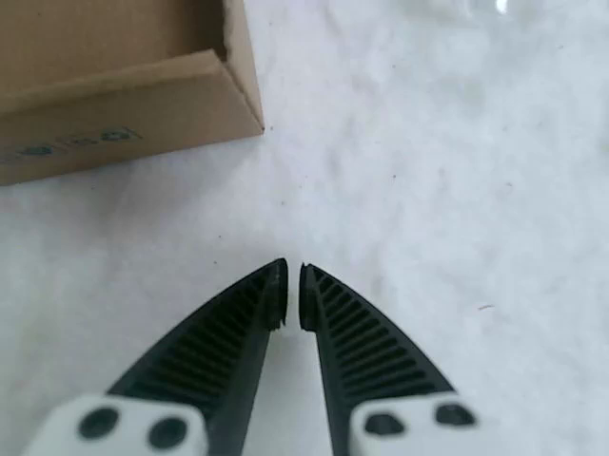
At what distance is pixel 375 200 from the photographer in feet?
0.541

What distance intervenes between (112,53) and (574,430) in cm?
22.5

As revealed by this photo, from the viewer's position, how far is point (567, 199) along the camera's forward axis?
6.36 inches

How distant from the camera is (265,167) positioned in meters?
0.169

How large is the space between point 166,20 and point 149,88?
86 millimetres

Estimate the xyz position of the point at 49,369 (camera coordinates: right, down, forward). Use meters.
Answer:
(-0.101, 0.054, 0.166)

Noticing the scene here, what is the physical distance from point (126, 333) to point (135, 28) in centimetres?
12.0

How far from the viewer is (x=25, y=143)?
4.93 inches

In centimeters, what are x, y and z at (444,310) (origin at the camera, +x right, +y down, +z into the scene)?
(4.9, 3.1, 16.0)

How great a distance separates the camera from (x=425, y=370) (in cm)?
9.2

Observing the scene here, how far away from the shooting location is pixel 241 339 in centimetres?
10.5

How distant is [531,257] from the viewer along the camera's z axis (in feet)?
0.526

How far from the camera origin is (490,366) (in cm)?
15.8

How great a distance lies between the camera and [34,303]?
168mm

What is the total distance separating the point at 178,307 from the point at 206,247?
0.025 metres

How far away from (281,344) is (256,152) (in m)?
0.076

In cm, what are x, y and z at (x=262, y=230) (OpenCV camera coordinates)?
(-2.0, 0.1, 16.7)

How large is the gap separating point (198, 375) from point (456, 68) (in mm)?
146
